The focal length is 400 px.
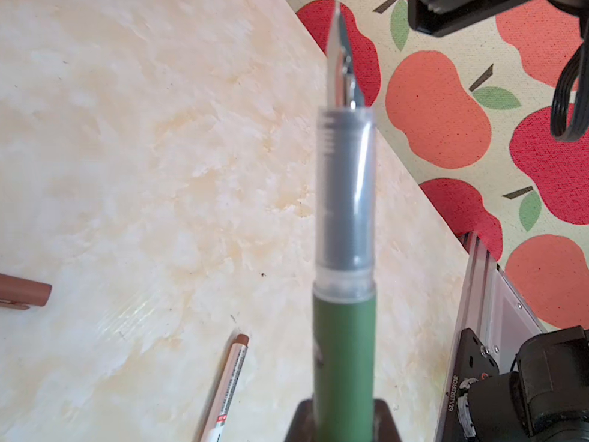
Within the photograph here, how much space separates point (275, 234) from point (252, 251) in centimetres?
3.3

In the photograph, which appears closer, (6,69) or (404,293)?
(6,69)

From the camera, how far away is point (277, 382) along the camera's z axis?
0.31 metres

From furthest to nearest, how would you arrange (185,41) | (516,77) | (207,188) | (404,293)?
(516,77), (404,293), (185,41), (207,188)

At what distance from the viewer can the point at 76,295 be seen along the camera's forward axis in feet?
0.83

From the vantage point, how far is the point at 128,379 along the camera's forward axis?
0.25 m

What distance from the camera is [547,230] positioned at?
1.997 ft

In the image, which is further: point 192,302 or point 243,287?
point 243,287

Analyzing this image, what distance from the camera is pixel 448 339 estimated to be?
1.574 ft

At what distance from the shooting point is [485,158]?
602 millimetres

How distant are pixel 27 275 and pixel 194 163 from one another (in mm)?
141

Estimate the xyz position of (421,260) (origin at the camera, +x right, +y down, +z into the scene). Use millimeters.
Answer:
(168, 48, 515)

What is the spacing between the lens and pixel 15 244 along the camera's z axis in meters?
0.24

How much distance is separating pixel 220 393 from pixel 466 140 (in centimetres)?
51.1

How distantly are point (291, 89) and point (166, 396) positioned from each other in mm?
344

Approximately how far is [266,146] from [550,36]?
16.17 inches

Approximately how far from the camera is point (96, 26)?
338 mm

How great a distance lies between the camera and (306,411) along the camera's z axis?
0.296 feet

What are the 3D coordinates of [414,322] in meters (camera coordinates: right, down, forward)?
(0.137, 0.105, 0.449)

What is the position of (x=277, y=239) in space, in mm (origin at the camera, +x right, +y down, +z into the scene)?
(-13, 14, 369)

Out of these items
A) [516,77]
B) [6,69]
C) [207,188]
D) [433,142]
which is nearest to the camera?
[6,69]

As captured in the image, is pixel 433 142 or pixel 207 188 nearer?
pixel 207 188

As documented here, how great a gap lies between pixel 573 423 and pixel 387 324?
0.18 m
